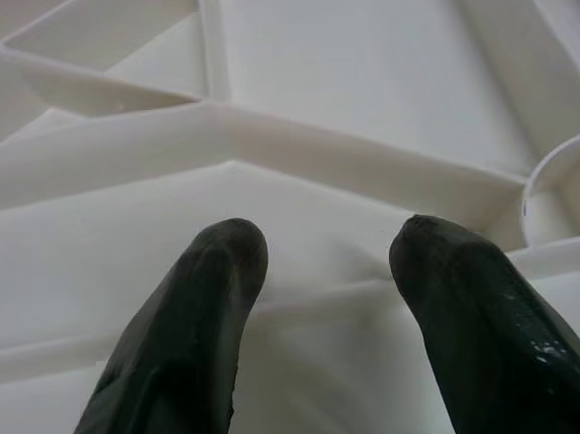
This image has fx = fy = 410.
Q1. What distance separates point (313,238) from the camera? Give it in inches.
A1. It's roughly 5.1 in from the lens.

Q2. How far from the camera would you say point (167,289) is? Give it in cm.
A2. The depth is 6.8 cm.

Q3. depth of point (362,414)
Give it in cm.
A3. It's roughly 10.0 cm from the lens.

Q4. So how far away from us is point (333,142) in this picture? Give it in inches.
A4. 5.0 in or so.

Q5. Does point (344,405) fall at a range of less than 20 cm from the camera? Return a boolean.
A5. True

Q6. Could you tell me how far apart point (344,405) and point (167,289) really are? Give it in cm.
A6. 5.9 cm

